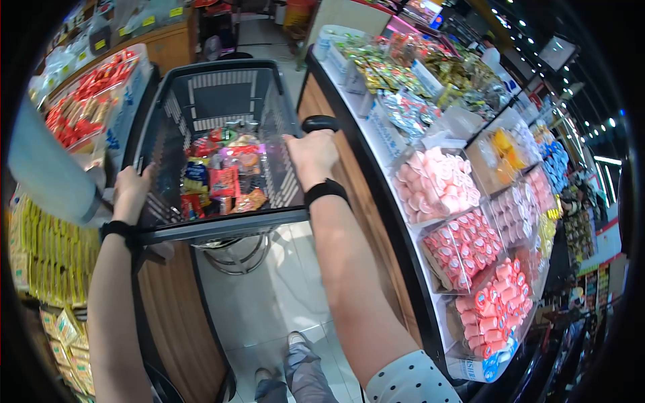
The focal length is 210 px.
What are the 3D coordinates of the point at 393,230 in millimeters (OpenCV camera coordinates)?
(202, 65, 539)

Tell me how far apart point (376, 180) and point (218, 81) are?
53.7cm

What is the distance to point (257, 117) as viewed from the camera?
598mm

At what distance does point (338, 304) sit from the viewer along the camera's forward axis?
18.4cm

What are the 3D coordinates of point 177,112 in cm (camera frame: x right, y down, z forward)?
(-39.4, -25.9, 42.5)

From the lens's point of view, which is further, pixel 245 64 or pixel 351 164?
pixel 351 164

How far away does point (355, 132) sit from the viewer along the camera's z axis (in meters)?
0.633

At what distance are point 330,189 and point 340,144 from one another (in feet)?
1.703

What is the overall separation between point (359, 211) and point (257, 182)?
0.360 metres

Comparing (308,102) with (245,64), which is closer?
(245,64)

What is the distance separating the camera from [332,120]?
394mm

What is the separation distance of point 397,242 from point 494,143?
556mm

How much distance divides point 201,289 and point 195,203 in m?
0.698

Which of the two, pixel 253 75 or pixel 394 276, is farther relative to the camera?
pixel 394 276

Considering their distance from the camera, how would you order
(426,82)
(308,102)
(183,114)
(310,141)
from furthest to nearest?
(308,102) > (426,82) > (183,114) > (310,141)

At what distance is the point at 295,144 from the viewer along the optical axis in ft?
1.096

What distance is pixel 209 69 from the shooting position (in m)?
0.439

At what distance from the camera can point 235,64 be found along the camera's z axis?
45.7 cm

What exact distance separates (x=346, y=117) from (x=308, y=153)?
41.9 centimetres

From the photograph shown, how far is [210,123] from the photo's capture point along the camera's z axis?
1.832 feet

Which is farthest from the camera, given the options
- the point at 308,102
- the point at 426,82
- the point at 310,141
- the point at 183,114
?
the point at 308,102

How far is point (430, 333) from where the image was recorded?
17.17 inches

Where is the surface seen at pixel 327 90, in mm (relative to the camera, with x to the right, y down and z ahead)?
(28, -450, 713)
